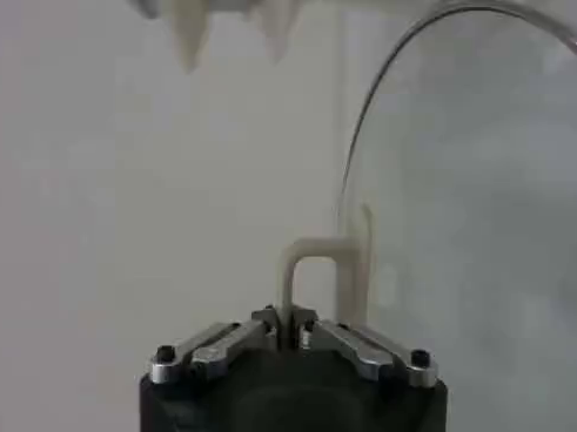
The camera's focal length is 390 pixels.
Question: What distance is the spot at pixel x=1, y=269 from the camera at?
[a] 0.56 meters
[b] 0.28 meters
Answer: a

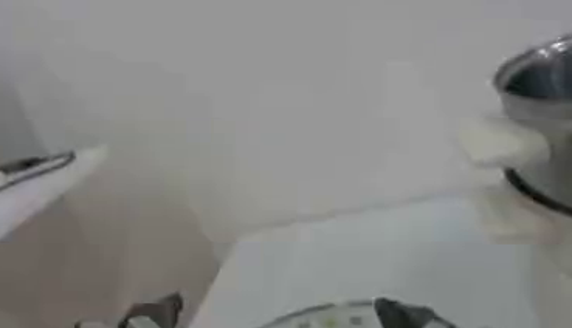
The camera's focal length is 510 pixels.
Question: What distance is the spot at pixel x=293, y=116 from the camera at?
[a] 0.77 meters
[b] 1.21 meters
Answer: a

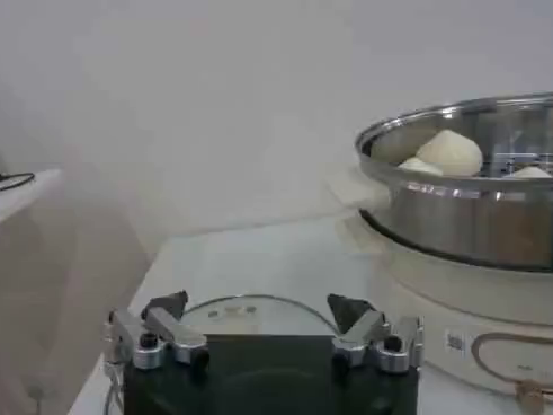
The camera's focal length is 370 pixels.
Question: What distance is the spot at pixel x=516, y=81 from the camera at?
[a] 1.02 meters
[b] 0.65 meters
Answer: b

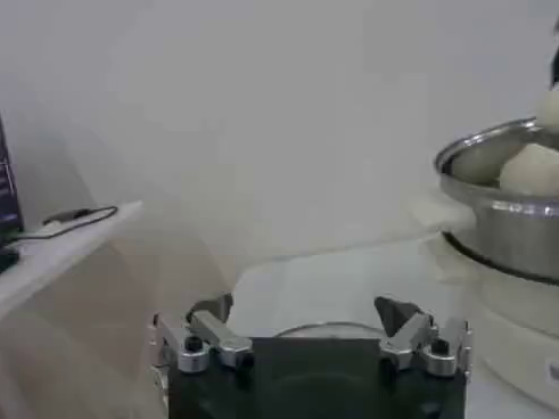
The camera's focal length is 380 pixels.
Question: What distance is the spot at pixel x=496, y=239 from the camera at?
[a] 0.30 meters
[b] 0.63 meters
[c] 0.15 meters
[d] 0.07 meters
Answer: a

